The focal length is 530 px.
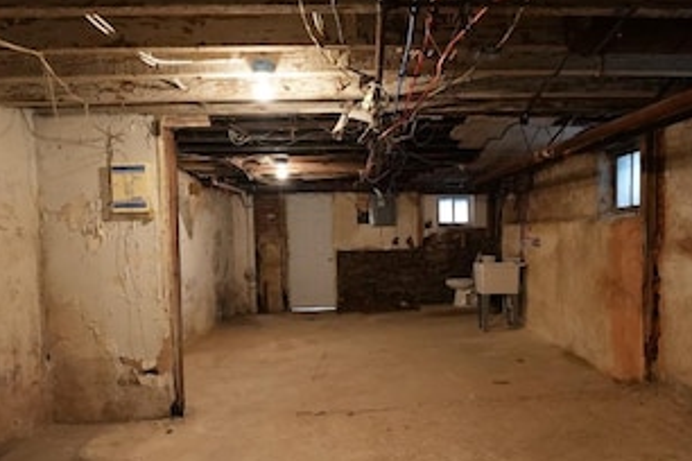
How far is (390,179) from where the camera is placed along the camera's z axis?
289 inches

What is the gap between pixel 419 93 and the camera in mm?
3132

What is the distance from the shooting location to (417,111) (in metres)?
3.58

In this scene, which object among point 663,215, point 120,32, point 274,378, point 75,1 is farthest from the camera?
point 274,378

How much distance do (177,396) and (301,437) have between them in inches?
39.6

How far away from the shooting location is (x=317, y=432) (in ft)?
10.1

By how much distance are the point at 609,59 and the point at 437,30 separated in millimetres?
938

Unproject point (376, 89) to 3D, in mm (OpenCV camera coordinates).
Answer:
(171, -683, 2691)

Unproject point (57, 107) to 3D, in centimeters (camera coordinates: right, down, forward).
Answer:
(-175, -74, 354)

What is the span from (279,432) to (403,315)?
4.72 metres

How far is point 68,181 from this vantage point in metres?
3.60

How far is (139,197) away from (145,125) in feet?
1.53

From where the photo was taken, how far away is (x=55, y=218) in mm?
3576

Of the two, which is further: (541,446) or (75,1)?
(541,446)

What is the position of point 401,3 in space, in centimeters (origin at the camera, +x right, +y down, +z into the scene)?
(18, -67, 164)

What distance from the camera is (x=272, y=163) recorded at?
6128 millimetres

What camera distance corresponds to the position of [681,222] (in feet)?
10.8

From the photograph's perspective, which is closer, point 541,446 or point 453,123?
point 541,446

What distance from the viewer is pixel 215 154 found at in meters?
5.58

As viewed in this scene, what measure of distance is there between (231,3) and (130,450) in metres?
2.42

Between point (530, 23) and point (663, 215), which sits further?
point (663, 215)

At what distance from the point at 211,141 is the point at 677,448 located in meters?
4.34

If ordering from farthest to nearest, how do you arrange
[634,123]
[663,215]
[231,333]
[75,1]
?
[231,333] > [663,215] > [634,123] > [75,1]
